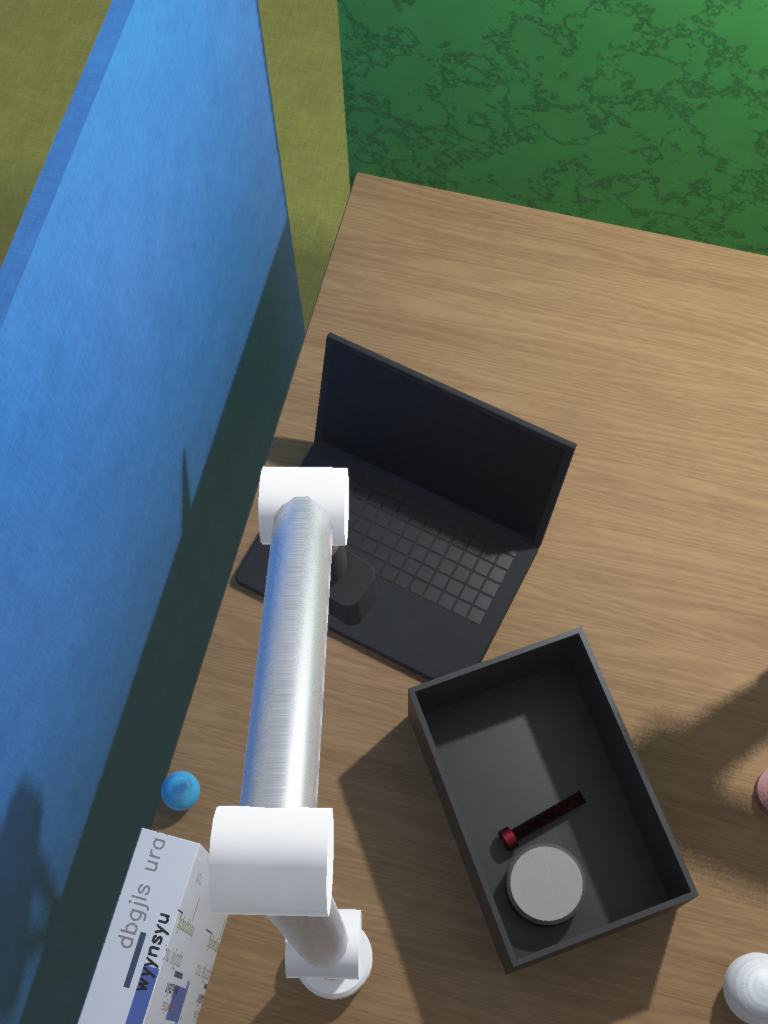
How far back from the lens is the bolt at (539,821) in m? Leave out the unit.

1.5

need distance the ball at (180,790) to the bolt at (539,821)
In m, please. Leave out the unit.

0.4

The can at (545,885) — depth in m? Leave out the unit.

1.5

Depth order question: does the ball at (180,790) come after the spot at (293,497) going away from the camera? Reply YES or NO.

YES

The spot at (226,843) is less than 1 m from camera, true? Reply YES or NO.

YES

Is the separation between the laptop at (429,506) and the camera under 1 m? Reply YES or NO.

NO

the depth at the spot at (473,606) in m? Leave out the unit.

1.6

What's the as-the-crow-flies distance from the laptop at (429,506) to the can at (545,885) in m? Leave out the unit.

0.5

